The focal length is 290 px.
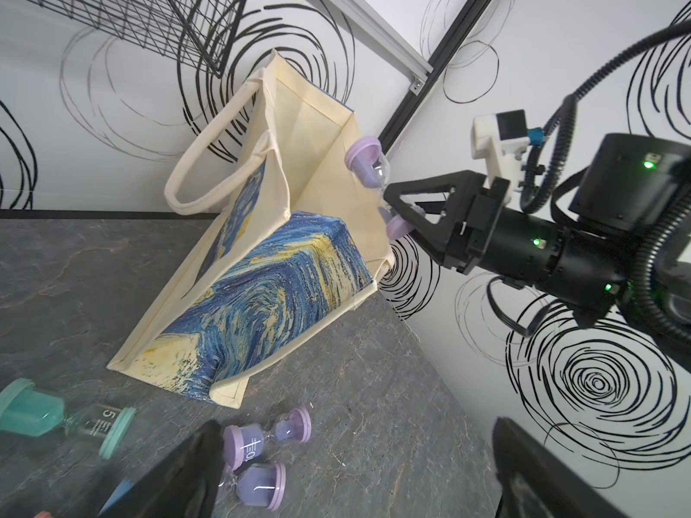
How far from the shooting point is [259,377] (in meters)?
0.436

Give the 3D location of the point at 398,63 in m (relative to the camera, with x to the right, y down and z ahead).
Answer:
(0.112, -0.384, 0.607)

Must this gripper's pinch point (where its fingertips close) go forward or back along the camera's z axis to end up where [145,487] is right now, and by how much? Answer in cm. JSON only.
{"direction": "back", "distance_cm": 2.8}

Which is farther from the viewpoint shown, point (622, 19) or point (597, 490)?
point (597, 490)

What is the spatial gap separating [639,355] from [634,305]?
430 millimetres

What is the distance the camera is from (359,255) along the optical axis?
0.268 m

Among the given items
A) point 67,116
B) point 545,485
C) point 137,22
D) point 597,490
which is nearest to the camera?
point 545,485

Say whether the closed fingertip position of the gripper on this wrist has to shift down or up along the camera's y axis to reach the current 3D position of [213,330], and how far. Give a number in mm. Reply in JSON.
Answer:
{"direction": "down", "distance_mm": 31}

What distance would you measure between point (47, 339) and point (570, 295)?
52.9cm

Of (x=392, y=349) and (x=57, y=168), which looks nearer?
(x=57, y=168)

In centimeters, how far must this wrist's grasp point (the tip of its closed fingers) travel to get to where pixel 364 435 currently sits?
43.4

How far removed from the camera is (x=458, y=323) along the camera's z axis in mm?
691

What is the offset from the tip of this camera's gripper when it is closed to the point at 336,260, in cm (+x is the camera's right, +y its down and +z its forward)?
(-1.2, -4.9, 18.3)

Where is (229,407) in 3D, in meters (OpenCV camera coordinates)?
(-0.152, 0.184, 0.389)

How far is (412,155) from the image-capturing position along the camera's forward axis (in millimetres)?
729

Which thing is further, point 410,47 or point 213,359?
point 410,47

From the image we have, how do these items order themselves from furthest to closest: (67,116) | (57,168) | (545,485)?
(57,168), (67,116), (545,485)

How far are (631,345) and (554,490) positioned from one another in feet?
2.087

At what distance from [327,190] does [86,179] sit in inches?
14.26

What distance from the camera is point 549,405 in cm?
58.2

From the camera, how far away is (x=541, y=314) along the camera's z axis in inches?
21.08

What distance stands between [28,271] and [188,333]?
205mm

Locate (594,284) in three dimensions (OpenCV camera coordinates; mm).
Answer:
(195, 19, 218)

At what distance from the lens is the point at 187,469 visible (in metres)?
0.075

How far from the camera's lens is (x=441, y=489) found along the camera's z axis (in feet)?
1.582

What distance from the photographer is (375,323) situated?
2.168 ft

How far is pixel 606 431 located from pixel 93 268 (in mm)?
896
